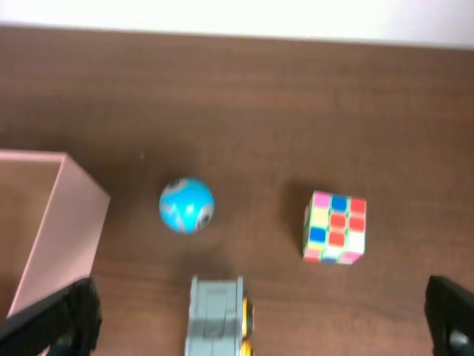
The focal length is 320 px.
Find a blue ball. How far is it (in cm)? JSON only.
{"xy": [188, 203], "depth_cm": 33.6}
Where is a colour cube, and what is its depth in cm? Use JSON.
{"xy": [334, 212], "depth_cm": 32.9}
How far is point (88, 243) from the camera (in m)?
0.351
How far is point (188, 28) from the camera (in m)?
0.529
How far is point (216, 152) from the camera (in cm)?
42.9
